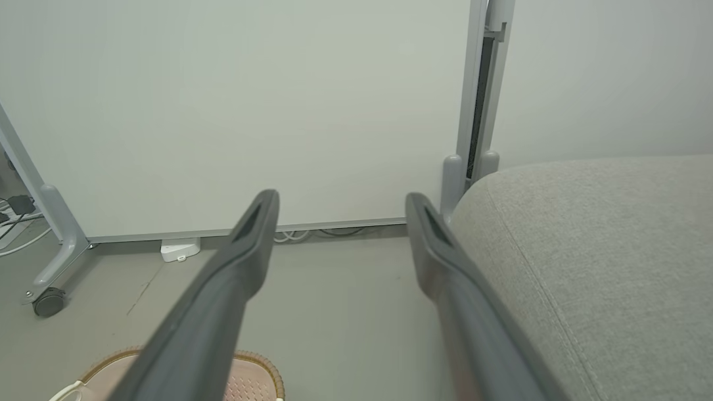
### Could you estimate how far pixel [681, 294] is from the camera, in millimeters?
234 millimeters.

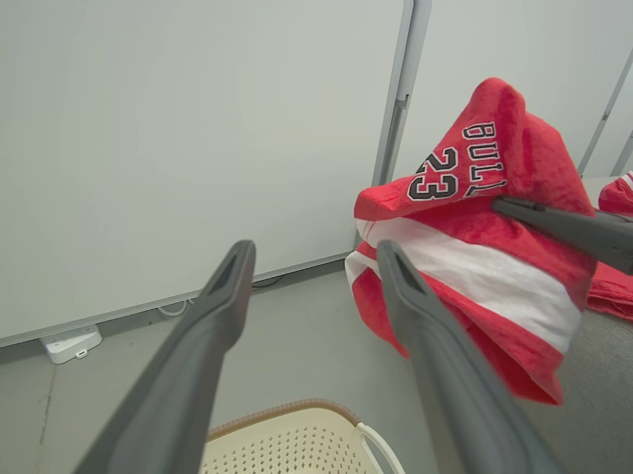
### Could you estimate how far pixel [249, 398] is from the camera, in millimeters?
605 millimeters.

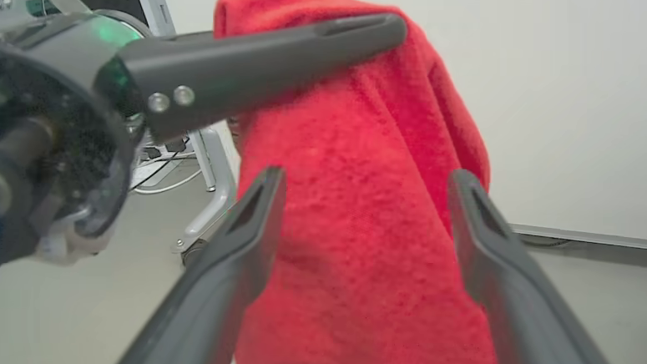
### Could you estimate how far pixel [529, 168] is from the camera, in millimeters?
643 millimeters.

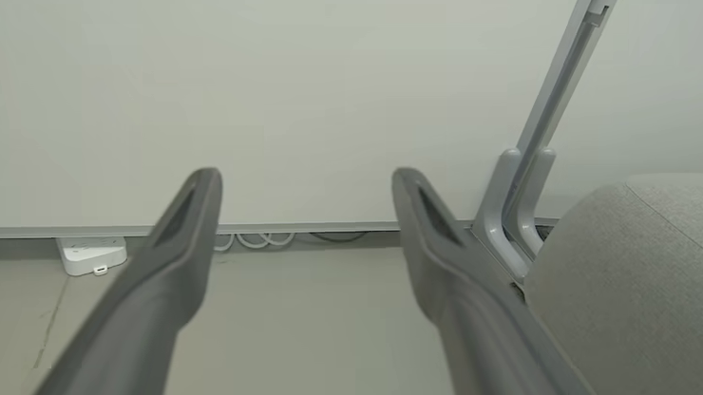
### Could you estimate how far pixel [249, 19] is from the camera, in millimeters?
574 millimeters.

